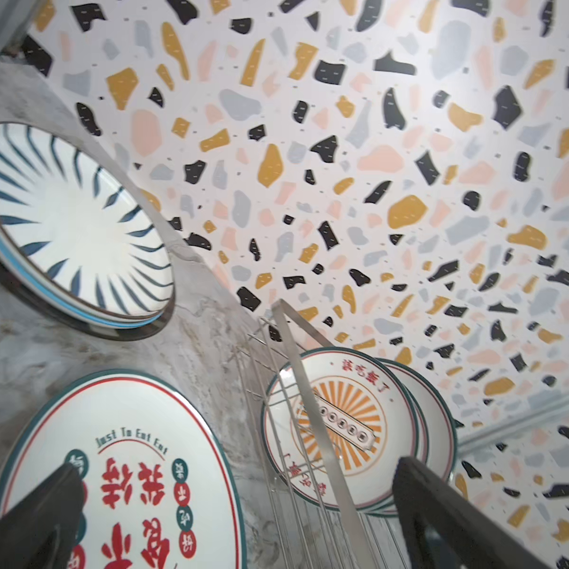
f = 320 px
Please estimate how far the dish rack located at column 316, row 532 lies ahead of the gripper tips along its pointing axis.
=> 18 cm
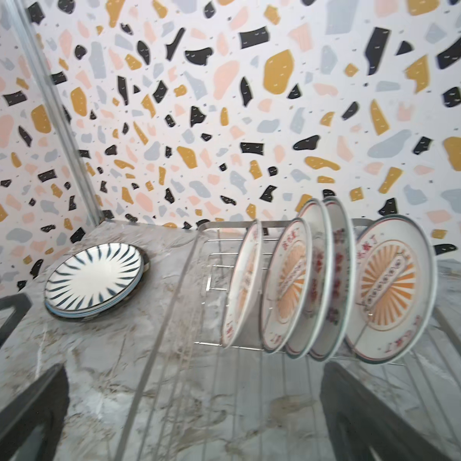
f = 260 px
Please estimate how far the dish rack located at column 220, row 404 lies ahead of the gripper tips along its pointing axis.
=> 15 cm
